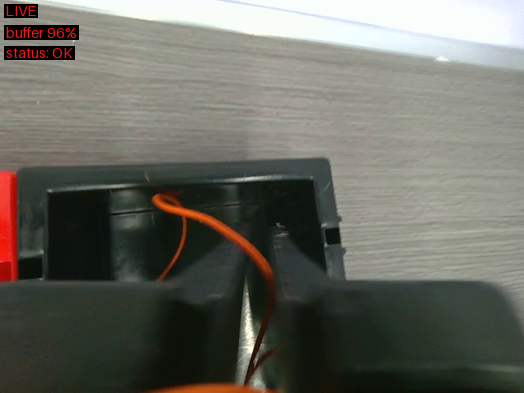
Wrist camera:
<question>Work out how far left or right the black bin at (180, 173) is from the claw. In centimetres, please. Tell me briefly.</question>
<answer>It's 2.9 cm left.</answer>
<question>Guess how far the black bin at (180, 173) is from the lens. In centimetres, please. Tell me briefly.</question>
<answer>12.4 cm.</answer>
